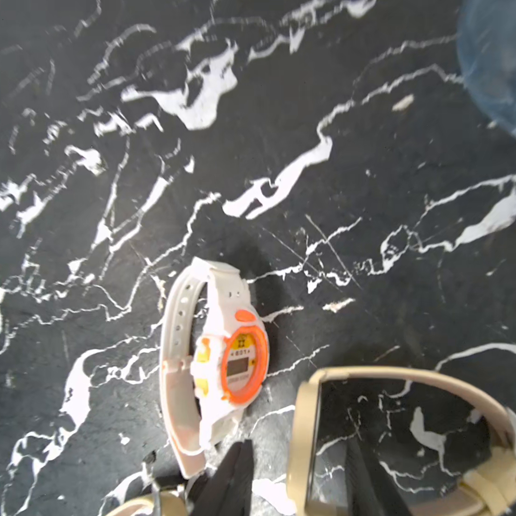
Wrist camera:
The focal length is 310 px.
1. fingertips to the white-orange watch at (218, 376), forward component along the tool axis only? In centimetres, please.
1.2
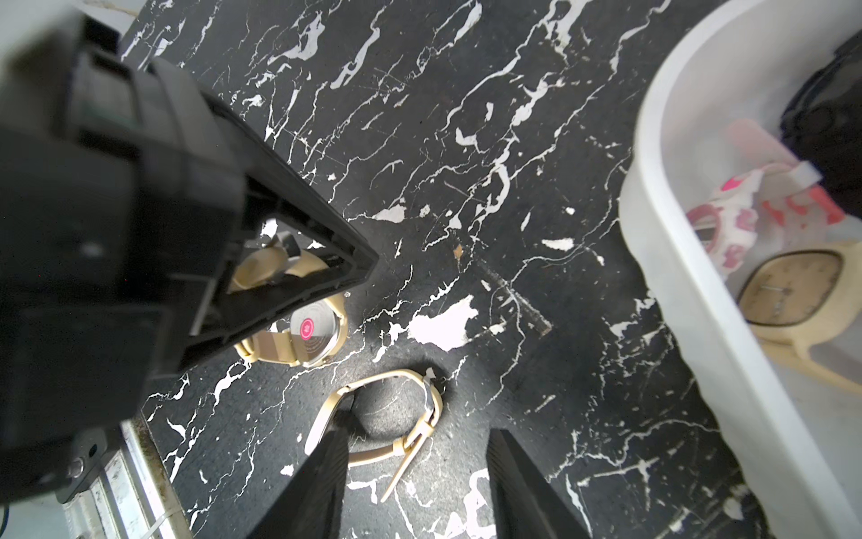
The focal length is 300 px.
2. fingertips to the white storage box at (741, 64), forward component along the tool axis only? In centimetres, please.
6.7
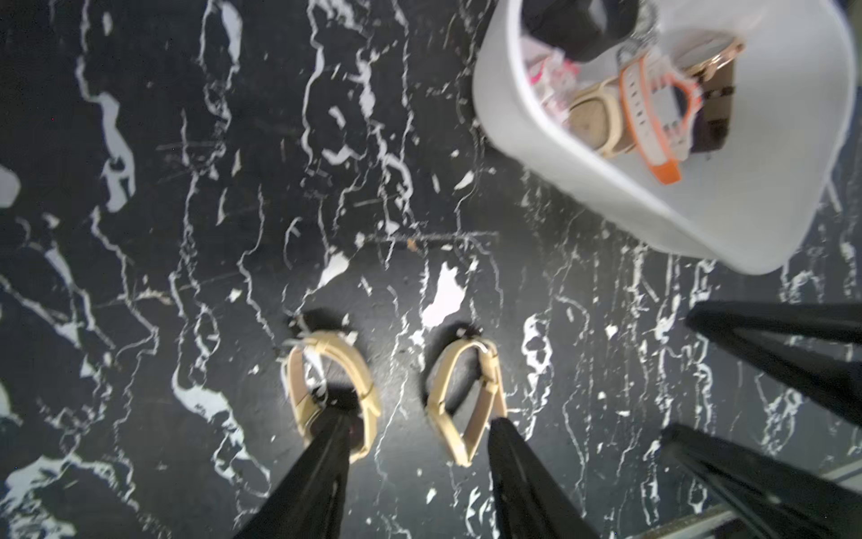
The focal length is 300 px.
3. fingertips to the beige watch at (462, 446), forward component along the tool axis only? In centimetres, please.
4.9
